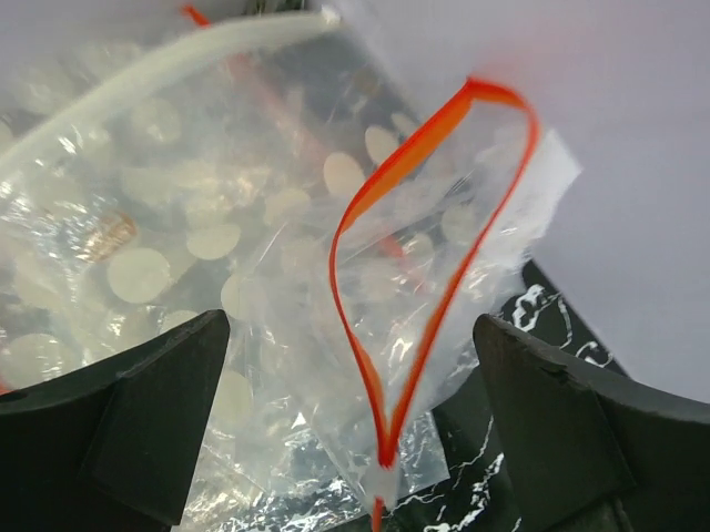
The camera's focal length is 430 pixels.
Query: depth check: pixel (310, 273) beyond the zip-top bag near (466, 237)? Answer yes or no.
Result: No
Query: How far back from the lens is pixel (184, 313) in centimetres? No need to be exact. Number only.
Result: 22
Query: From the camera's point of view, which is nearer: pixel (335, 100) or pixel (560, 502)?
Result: pixel (560, 502)
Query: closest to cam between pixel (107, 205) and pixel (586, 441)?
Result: pixel (586, 441)
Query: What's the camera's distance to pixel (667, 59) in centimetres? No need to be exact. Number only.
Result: 17
